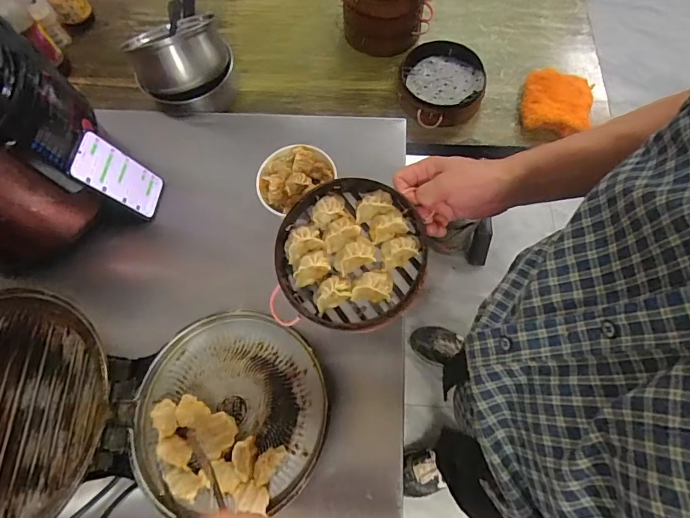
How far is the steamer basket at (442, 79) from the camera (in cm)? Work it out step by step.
Edges: (398, 83), (487, 83)
Real size parallel to the image plane: about 17.4 cm
Size in pixels = 487 - 398 = 89 px
Focal length: about 440 px
Depth = focal length * real size / size in pixels = 440 * 17.4 / 89 = 86.0 cm
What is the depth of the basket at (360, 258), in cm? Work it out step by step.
Edges: (273, 254), (427, 253)
Real size parallel to the image plane: about 17.1 cm
Size in pixels = sqrt((427 - 273)^2 + (254 - 253)^2) = 154 px
Depth = focal length * real size / size in pixels = 440 * 17.1 / 154 = 48.9 cm
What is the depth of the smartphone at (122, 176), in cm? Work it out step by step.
Edges: (76, 151), (160, 199)
Real size parallel to the image plane: about 14.6 cm
Size in pixels = sqrt((160 - 76)^2 + (199 - 151)^2) = 97 px
Depth = focal length * real size / size in pixels = 440 * 14.6 / 97 = 66.2 cm
